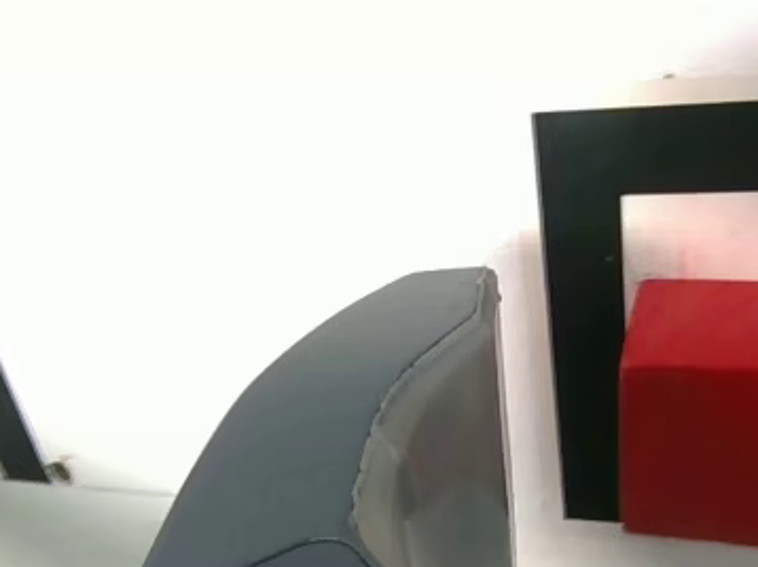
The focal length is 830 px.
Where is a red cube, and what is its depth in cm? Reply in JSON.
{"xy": [735, 367], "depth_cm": 14.7}
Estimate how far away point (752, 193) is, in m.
0.169
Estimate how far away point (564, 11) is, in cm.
16.2
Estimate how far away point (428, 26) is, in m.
0.170
